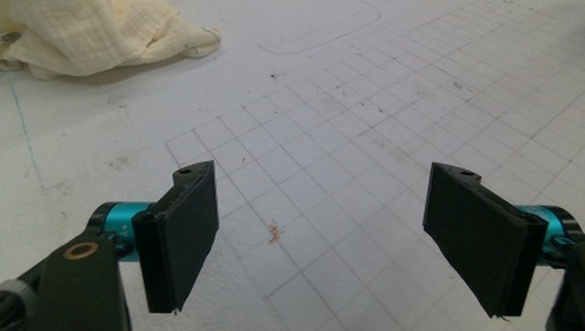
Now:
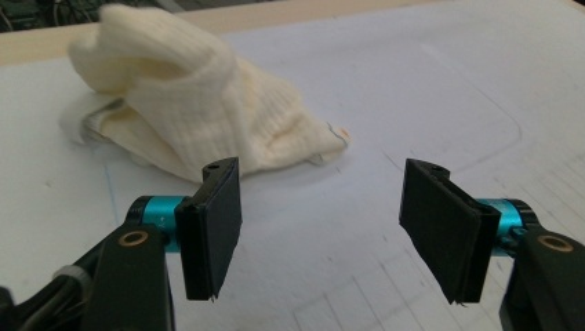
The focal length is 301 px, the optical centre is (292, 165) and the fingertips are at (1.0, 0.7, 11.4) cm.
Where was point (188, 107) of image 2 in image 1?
[55, 3]
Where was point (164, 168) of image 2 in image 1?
[57, 71]
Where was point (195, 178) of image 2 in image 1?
[83, 72]
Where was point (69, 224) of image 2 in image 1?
out of view
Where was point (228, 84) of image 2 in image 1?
out of view
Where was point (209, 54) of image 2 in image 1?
out of view
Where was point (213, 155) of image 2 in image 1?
[90, 45]
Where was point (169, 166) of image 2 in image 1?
[60, 67]
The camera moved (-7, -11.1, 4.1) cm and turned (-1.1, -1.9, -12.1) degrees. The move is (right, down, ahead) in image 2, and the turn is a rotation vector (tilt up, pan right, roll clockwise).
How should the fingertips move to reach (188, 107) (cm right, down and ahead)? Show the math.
Match in image 1: (55, 3)
Lens distortion: small
With the camera's turn undone = (55, 3) rotated by (1.1, 1.9, 12.1) degrees = (107, -45)
Disparity in y = -45 - 107 = -152 px
Pixels from centre = -45 - 165 = -210 px
Depth = (focal length * move down - pixels from centre * move ahead) / disparity = (301 * (-11.1) - (-210) * 4.1) / (-152) = (-3341.1 - (-861)) / (-152) = -2480.1 / (-152) = 16.3 cm
Right of the camera = (x - centre x) * depth / focal length = (188 - 292) * 16.3 / 301 = -5.6 cm
Down from the camera = (y - centre y) * depth / focal length = (107 - 165) * 16.3 / 301 = -3.1 cm
Offset = (right, down, depth) - fingertips = (-5.6, -3.1, 16.3) - (1.0, 0.7, 11.4) = (-6.6, -3.8, 4.9) cm
Would closing now pinch that exact spot? no
